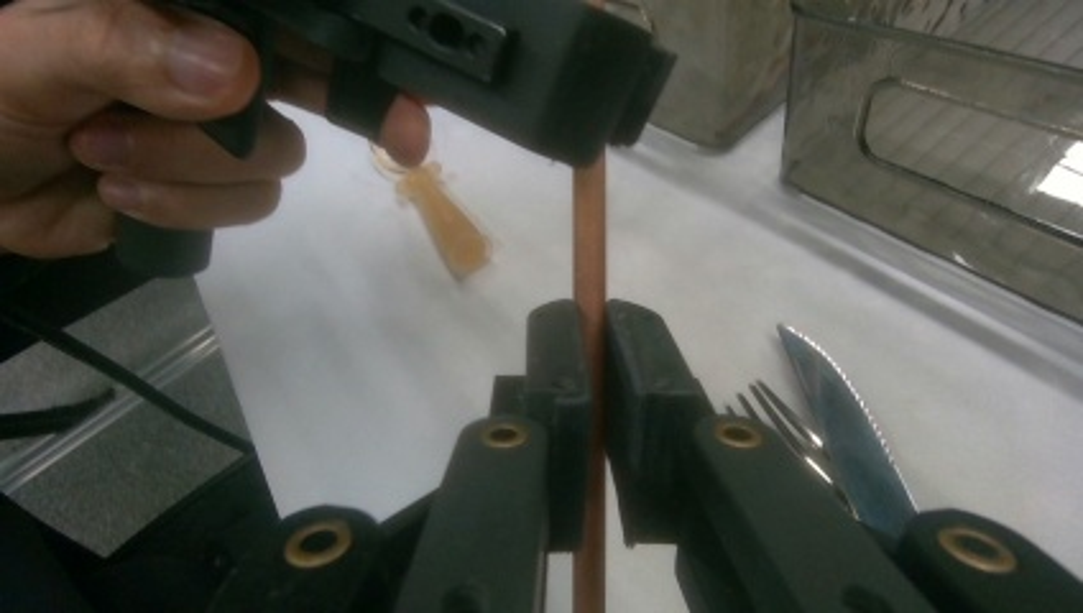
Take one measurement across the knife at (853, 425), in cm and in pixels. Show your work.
Real size ≈ 1.4 cm
Edge pixels: (827, 438), (873, 416)
Size in the image = √((873 − 827)² + (438 − 416)²) = 51 px
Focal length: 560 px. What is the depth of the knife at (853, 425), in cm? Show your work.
Depth = focal length × real size ÷ size in the image = 560 × 1.4 ÷ 51 = 15.4 cm
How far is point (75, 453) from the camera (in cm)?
113.2
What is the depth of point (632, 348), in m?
0.082
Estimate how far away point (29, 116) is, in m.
0.127
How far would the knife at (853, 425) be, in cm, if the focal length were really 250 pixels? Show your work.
Depth = focal length × real size ÷ size in the image = 250 × 1.4 ÷ 51 = 6.9 cm
